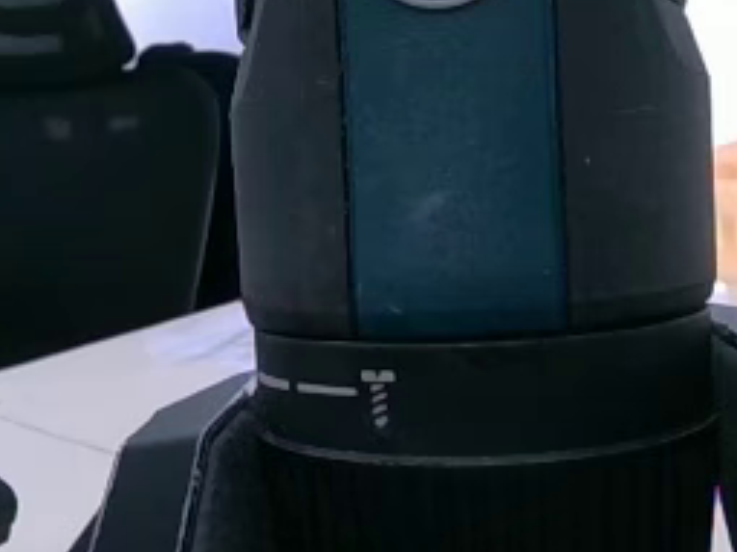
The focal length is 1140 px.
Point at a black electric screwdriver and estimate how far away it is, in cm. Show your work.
Pixel: (475, 96)
Edges: (243, 261), (711, 243)
Size in pixels = sqrt((711 - 243)^2 + (261 - 243)^2) = 468 px
Real size: about 3.5 cm
Depth = focal length * real size / size in pixels = 1140 * 3.5 / 468 = 8.5 cm
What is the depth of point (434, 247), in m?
0.079
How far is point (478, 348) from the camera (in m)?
0.079
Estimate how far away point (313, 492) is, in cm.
8.6
